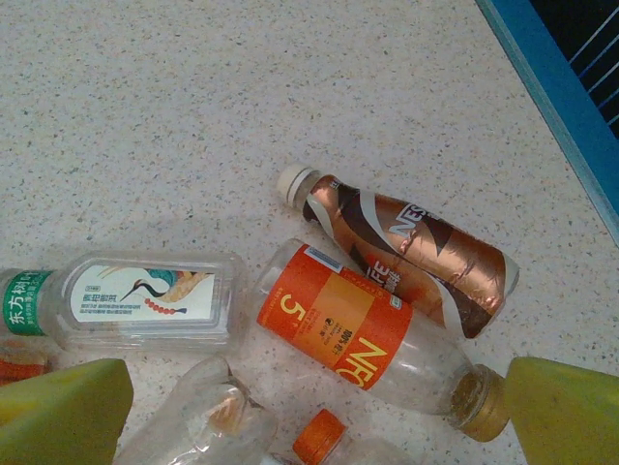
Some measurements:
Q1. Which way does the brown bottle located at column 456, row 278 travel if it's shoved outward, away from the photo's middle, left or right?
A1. right

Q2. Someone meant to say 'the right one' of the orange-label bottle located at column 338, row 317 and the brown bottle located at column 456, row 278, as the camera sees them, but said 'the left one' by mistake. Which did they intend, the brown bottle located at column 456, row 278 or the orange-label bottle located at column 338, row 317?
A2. the brown bottle

